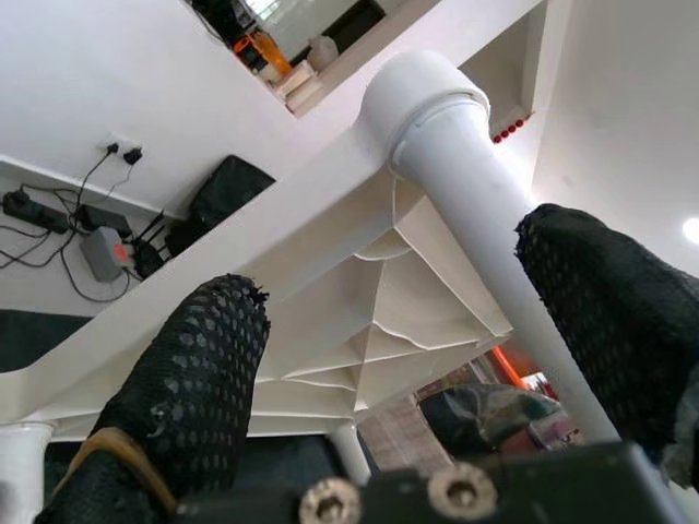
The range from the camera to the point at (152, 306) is 22cm.
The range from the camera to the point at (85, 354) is 23cm.
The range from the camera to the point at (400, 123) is 19cm.
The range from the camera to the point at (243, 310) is 9cm.
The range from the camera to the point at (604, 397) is 7cm.
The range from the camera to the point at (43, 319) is 37cm.
